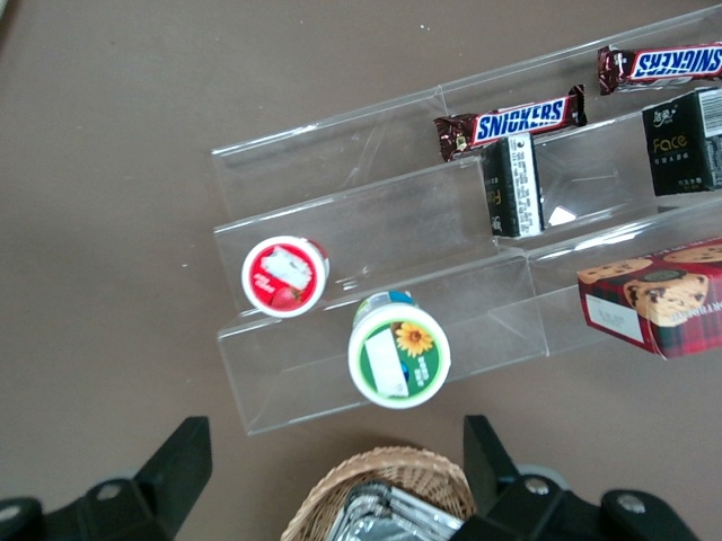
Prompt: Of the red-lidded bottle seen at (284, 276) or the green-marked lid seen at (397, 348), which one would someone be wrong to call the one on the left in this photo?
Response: the green-marked lid

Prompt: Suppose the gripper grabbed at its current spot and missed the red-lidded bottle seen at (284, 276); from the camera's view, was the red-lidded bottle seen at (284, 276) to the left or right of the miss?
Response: left

